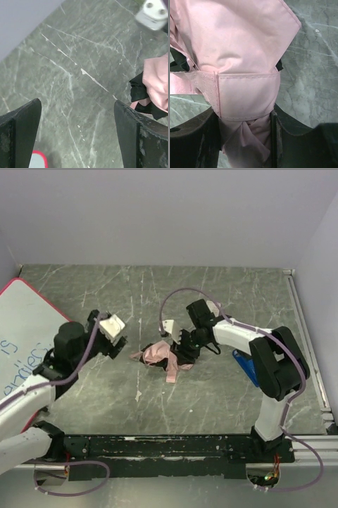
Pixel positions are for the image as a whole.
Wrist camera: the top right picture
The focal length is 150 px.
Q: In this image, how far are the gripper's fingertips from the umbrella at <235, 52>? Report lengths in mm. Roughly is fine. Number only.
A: 75
